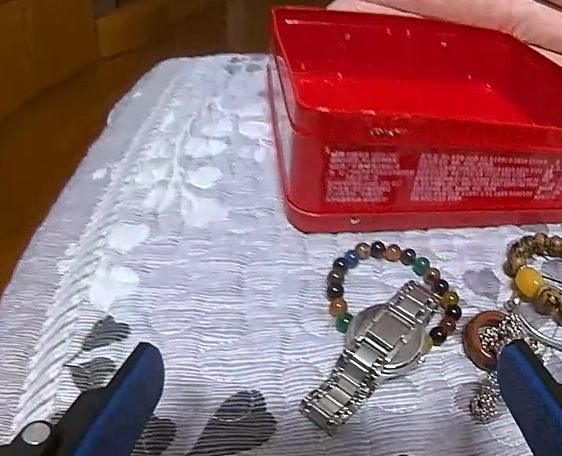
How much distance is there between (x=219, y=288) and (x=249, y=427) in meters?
0.066

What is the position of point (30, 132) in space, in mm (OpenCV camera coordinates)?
(-880, -322, 1234)

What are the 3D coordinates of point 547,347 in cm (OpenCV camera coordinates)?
(12.2, 5.6, 15.8)

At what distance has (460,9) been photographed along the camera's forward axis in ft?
2.612

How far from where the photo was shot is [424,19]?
1.134 feet

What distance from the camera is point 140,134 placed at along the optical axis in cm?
28.2

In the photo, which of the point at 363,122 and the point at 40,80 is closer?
the point at 363,122

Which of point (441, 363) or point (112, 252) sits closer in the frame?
point (441, 363)

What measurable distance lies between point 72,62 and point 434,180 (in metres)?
1.723

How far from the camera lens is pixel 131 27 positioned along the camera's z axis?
170.9cm

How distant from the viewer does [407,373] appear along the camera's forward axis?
152 millimetres

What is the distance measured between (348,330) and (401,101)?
0.259 m

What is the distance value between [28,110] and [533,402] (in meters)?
1.713

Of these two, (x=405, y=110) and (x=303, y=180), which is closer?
(x=303, y=180)

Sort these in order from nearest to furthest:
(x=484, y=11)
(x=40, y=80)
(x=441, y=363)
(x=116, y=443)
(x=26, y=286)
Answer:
(x=116, y=443) → (x=441, y=363) → (x=26, y=286) → (x=484, y=11) → (x=40, y=80)

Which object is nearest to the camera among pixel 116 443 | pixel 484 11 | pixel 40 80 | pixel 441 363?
pixel 116 443

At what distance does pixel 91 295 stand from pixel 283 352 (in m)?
0.091

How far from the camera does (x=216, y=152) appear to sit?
26.7 centimetres

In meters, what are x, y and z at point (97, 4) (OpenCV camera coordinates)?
(-0.840, -0.973, 1.524)

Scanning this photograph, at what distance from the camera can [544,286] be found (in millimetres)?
172

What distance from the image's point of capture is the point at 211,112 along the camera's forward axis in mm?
310

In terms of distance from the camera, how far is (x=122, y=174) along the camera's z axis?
0.803 feet

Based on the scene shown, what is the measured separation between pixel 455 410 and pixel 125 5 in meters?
2.137
